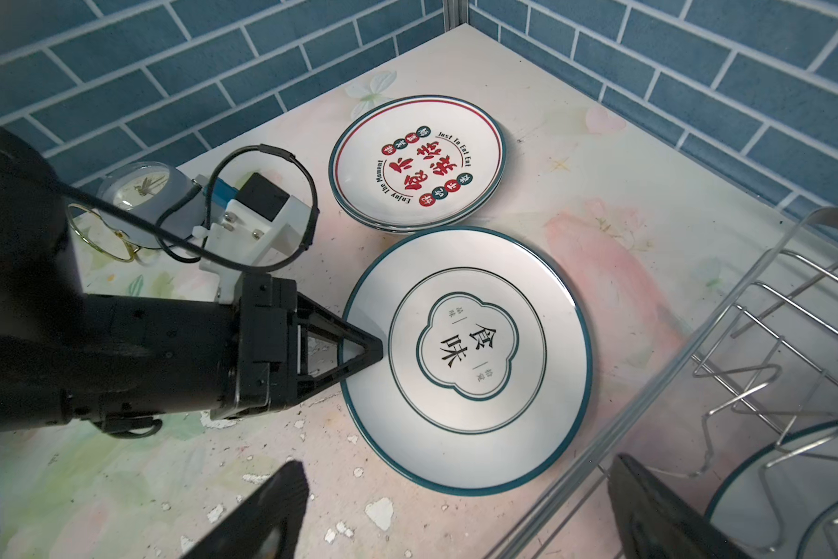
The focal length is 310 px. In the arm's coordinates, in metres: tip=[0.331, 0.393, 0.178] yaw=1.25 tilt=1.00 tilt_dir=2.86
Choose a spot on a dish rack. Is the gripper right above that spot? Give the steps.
Dish rack: at (724, 340)
Where the gripper would land: (464, 484)
Gap right in the image: about 0.227 m
Gap up in the image: about 0.099 m
Image right, in the arm's axes = (cos(yaw), sin(yaw)) = (cos(1.25), sin(1.25)) = (0.315, 0.949)
Image up, in the arm's axes = (-sin(yaw), cos(yaw)) = (-0.949, 0.315)
Move = gap right * image right + gap up * image up = 0.227 * (0.315, 0.949) + 0.099 * (-0.949, 0.315) = (-0.022, 0.247) m
Goal = tip + move = (0.331, 0.393) + (-0.022, 0.247) = (0.309, 0.640) m
Length of the move = sqrt((-0.022)^2 + 0.247^2) = 0.248 m
Lined up (within 0.02 m)? 0.248 >= 0.02, so no
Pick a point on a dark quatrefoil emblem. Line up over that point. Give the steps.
Dark quatrefoil emblem: at (468, 358)
Where the gripper would land: (464, 484)
Gap right in the image: about 0.006 m
Gap up in the image: about 0.089 m
Image right, in the arm's axes = (cos(yaw), sin(yaw)) = (cos(1.25), sin(1.25)) = (0.315, 0.949)
Image up, in the arm's axes = (-sin(yaw), cos(yaw)) = (-0.949, 0.315)
Move = gap right * image right + gap up * image up = 0.006 * (0.315, 0.949) + 0.089 * (-0.949, 0.315) = (-0.083, 0.034) m
Goal = tip + move = (0.331, 0.393) + (-0.083, 0.034) = (0.248, 0.427) m
Length of the move = sqrt((-0.083)^2 + 0.034^2) = 0.090 m
Lined up to begin with (within 0.02 m)? 0.090 >= 0.02, so no
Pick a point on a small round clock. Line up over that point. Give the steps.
Small round clock: at (142, 194)
Where the gripper would land: (464, 484)
Gap right in the image: about -0.336 m
Gap up in the image: about 0.256 m
Image right, in the arm's axes = (cos(yaw), sin(yaw)) = (cos(1.25), sin(1.25)) = (0.315, 0.949)
Image up, in the arm's axes = (-sin(yaw), cos(yaw)) = (-0.949, 0.315)
Move = gap right * image right + gap up * image up = -0.336 * (0.315, 0.949) + 0.256 * (-0.949, 0.315) = (-0.349, -0.238) m
Goal = tip + move = (0.331, 0.393) + (-0.349, -0.238) = (-0.018, 0.155) m
Length of the move = sqrt((-0.349)^2 + (-0.238)^2) = 0.422 m
Lined up to begin with (within 0.02 m)? 0.422 >= 0.02, so no
